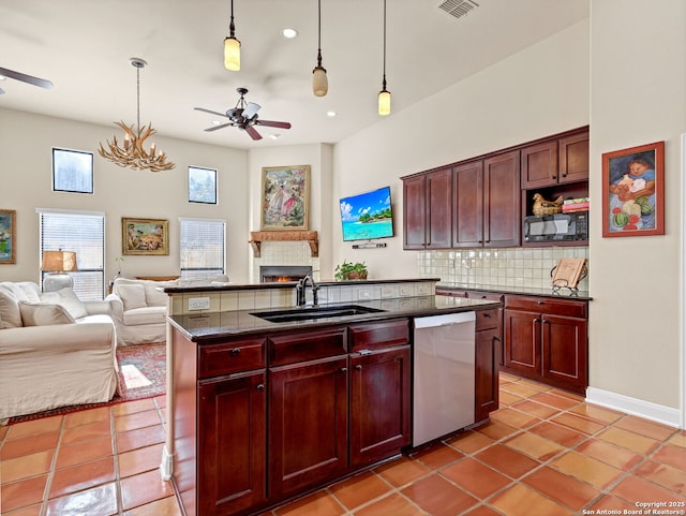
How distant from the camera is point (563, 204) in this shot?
3.79 m

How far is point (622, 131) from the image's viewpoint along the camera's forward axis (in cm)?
310

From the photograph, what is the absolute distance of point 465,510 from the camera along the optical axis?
189cm

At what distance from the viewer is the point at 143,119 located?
21.6 ft

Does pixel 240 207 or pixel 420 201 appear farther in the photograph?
pixel 240 207

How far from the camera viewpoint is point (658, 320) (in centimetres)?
288

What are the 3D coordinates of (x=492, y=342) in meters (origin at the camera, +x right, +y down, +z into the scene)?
(1.15, 0.65, 2.83)

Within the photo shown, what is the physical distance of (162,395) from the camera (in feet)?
11.4

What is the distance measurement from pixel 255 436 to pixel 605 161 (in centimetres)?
349

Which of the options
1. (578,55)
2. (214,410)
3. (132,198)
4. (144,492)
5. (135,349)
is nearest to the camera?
(214,410)

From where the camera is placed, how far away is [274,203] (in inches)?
316

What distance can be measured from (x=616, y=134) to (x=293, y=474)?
3.60 meters

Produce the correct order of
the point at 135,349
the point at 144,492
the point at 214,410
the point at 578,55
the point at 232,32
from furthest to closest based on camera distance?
the point at 135,349 → the point at 578,55 → the point at 232,32 → the point at 144,492 → the point at 214,410

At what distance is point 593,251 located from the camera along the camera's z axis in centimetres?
329

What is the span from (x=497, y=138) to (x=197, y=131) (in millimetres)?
5498

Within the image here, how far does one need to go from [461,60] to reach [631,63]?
1.94 metres

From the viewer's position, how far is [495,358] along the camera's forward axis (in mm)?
2852

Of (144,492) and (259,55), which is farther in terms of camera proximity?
(259,55)

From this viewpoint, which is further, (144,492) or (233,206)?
(233,206)

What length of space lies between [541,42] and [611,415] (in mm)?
3848

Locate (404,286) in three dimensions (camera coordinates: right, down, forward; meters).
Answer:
(0.54, 0.25, 3.20)

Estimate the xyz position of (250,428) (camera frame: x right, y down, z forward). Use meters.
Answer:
(-0.45, 0.82, 1.77)

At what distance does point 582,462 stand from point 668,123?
257 centimetres
